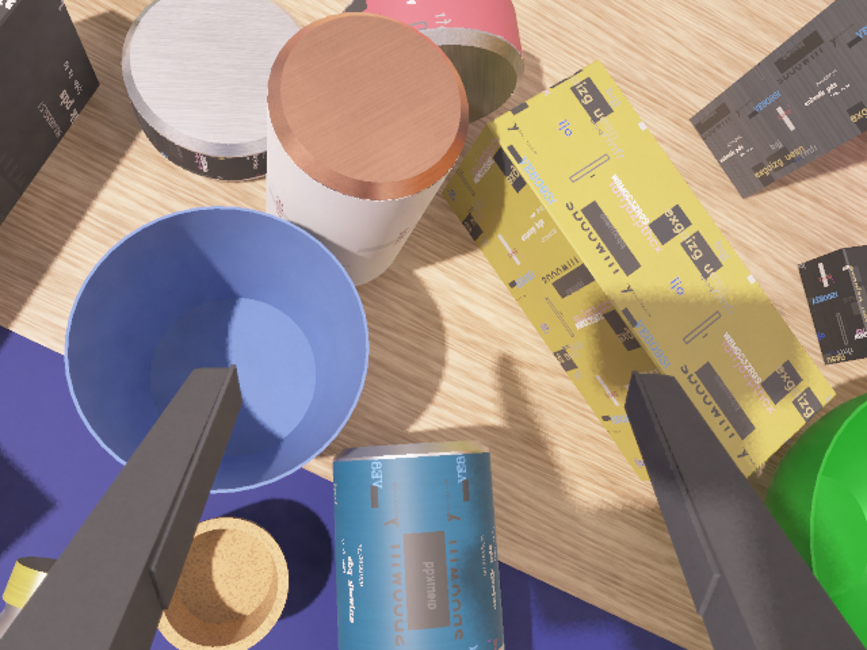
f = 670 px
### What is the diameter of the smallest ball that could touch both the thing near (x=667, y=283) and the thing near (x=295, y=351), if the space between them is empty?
87 millimeters

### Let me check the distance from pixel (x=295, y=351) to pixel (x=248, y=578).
100 millimeters

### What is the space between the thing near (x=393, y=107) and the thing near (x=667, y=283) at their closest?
25 millimeters

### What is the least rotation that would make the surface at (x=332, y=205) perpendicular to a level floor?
0°

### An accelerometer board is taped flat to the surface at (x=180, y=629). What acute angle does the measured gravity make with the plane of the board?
4°

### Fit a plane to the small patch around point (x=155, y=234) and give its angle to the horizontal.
87°

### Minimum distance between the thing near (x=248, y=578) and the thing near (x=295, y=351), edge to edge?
16 millimeters

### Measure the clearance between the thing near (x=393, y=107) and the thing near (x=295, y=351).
6 millimeters

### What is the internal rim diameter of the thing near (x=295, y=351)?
94 millimeters

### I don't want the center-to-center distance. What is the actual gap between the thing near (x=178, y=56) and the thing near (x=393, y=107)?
4 millimeters

